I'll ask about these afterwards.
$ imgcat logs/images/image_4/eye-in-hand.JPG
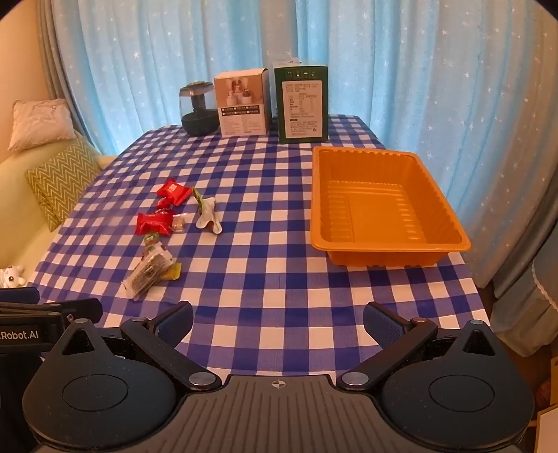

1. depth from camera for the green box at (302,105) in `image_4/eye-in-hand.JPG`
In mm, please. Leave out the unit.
568
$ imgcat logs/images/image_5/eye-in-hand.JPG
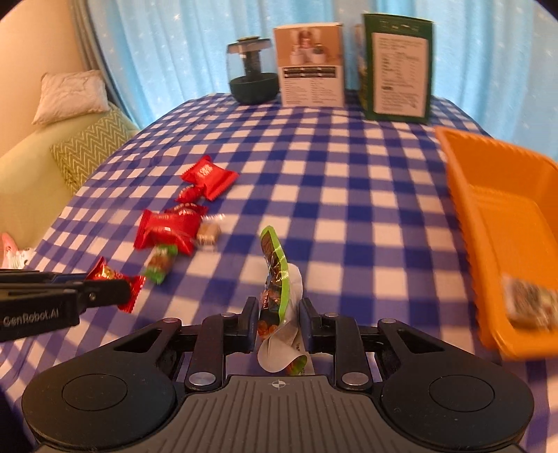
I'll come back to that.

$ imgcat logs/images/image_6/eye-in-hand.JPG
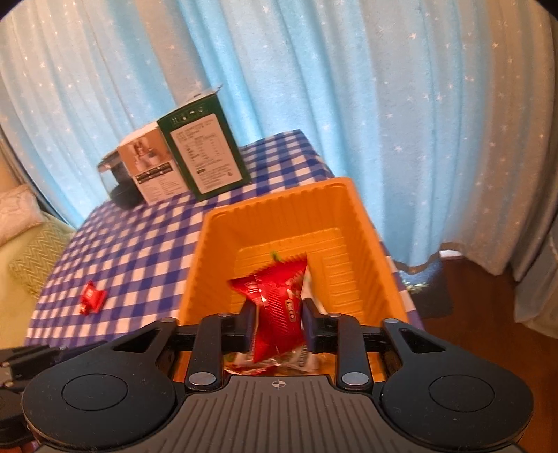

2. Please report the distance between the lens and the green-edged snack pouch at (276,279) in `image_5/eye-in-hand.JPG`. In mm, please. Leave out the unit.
140
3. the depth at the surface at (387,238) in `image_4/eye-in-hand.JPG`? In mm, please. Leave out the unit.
387
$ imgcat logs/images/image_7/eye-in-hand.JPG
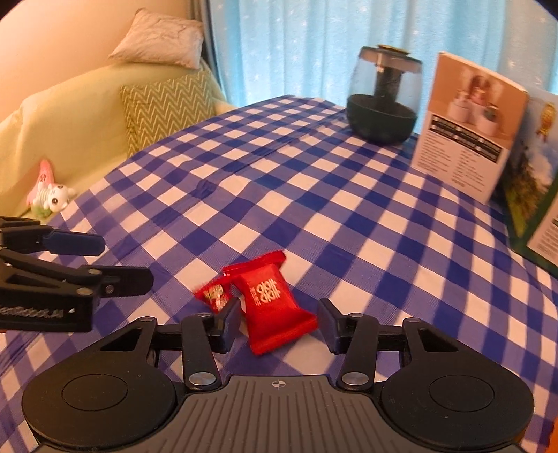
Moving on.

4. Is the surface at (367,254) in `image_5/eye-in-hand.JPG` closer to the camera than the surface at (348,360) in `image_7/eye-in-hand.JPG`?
No
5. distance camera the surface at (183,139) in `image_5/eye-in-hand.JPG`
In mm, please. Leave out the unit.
452
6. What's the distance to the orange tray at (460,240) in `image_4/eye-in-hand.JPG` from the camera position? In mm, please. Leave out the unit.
286
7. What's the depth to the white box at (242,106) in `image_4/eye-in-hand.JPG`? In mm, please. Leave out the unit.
645
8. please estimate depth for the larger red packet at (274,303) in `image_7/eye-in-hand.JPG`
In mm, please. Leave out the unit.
168
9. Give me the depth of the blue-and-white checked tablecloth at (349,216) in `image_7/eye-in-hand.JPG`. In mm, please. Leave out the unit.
256
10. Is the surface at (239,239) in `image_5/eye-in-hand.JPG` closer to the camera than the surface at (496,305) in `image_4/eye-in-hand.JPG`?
Yes
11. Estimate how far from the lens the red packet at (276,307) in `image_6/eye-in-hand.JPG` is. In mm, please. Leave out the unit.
129
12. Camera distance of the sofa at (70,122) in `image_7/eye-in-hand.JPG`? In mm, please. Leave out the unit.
758
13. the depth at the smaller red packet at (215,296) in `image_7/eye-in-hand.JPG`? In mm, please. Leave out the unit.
178
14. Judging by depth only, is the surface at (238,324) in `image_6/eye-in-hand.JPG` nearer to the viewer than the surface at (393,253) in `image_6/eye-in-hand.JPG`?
Yes
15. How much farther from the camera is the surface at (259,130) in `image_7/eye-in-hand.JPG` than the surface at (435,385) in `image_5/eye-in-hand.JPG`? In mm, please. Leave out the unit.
358
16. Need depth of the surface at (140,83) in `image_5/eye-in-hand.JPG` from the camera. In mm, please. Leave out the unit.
1029
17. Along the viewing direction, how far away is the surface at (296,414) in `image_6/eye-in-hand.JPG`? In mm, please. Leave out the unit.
46
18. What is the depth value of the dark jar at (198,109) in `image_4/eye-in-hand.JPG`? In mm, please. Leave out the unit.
715
